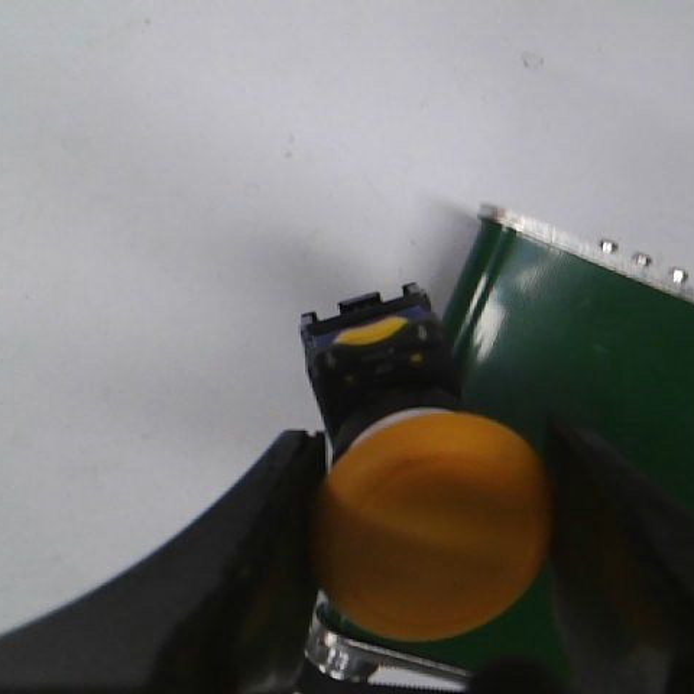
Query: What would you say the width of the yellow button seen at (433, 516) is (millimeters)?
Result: Approximately 36 mm.
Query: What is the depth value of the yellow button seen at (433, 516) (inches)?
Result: The camera is 4.0 in from the yellow button seen at (433, 516).
